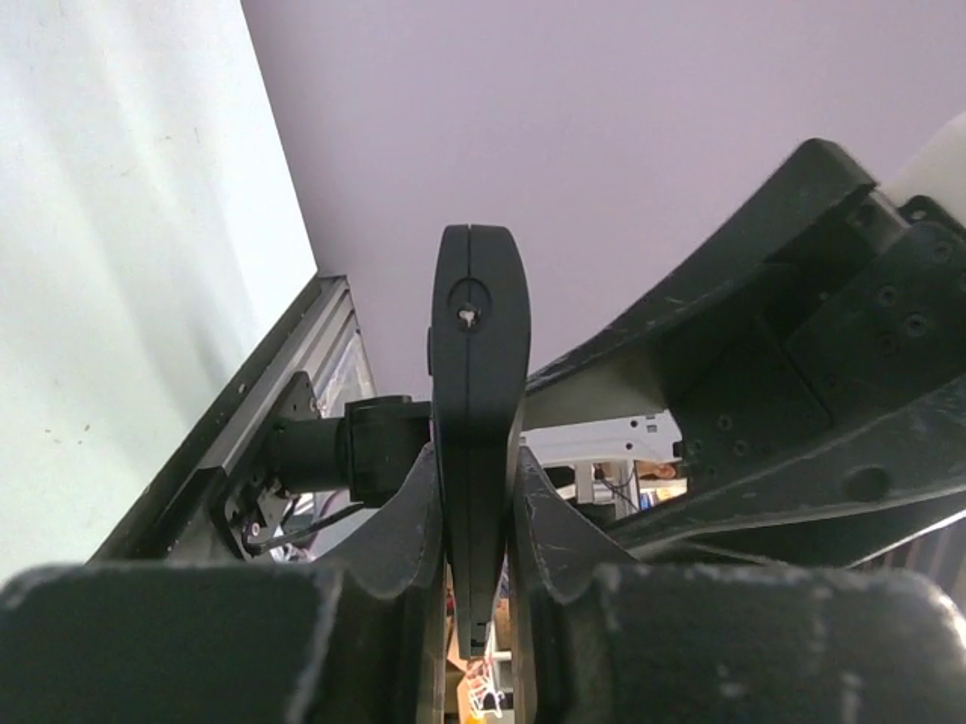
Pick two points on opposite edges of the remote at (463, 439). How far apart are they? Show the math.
True size ≈ 1.2 cm
Endpoints: (435, 437), (516, 443)
Size in the image = sqrt((516 - 435)^2 + (443 - 437)^2) = 81 px
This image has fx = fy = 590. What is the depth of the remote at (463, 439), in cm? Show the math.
Depth = focal length * true size / size in the image = 590 * 1.2 / 81 = 8.7 cm
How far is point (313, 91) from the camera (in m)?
0.638
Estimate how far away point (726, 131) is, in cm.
63.7
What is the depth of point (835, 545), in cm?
15.8
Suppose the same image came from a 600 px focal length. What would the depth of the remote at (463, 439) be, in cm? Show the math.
Depth = focal length * true size / size in the image = 600 * 1.2 / 81 = 8.9 cm
